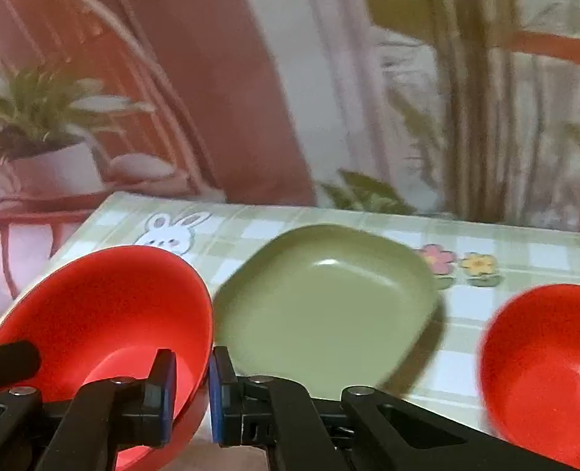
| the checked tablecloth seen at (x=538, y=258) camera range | 336 mm |
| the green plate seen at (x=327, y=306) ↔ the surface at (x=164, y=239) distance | 197 mm |
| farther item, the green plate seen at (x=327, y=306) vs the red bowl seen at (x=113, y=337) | The green plate |
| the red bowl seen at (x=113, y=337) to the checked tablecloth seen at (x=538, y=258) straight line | 320 mm |
